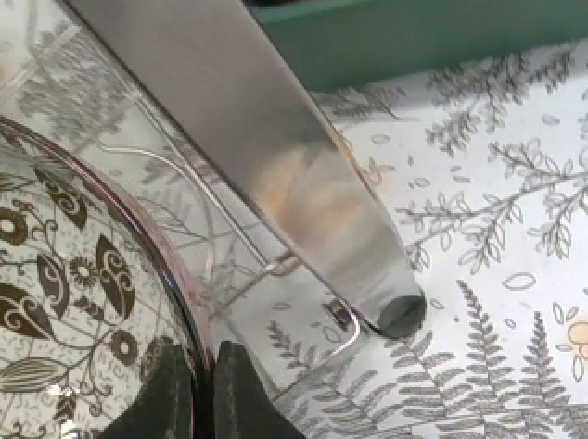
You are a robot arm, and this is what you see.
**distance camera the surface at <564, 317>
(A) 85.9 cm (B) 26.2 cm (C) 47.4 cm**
(B) 26.2 cm

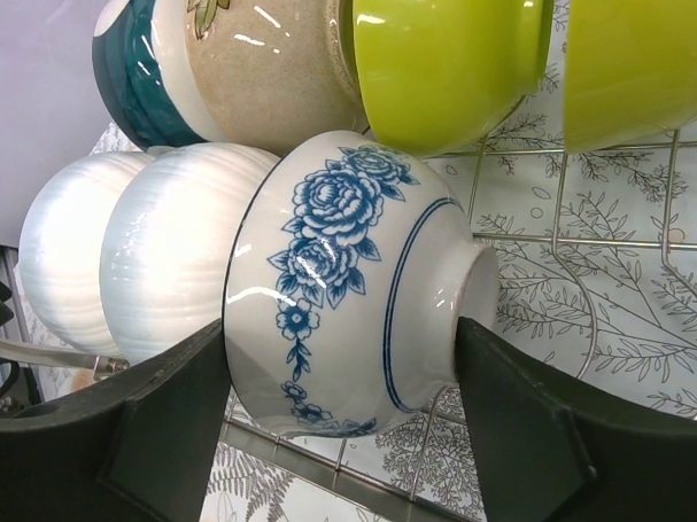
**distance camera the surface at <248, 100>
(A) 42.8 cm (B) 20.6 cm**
(B) 20.6 cm

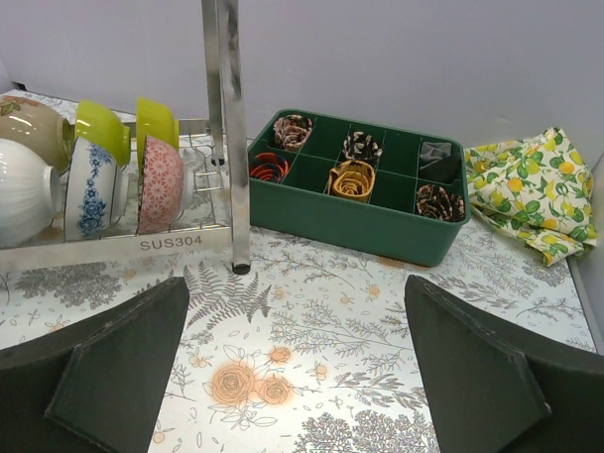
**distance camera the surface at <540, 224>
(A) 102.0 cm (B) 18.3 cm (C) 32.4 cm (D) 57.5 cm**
(D) 57.5 cm

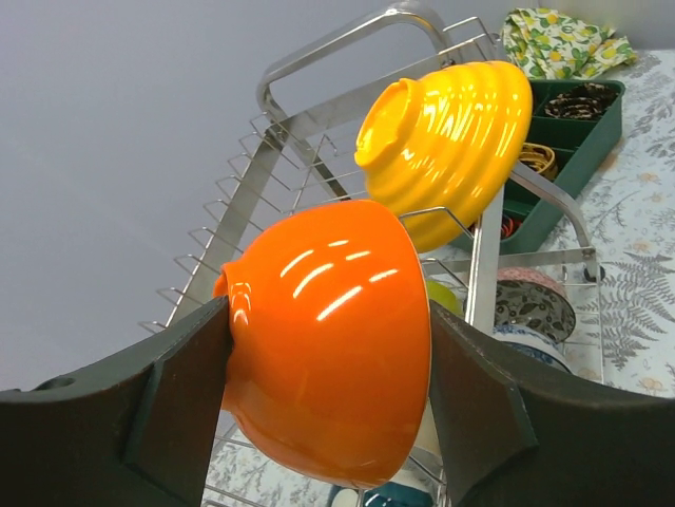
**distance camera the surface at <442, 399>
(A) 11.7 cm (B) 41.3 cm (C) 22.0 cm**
(A) 11.7 cm

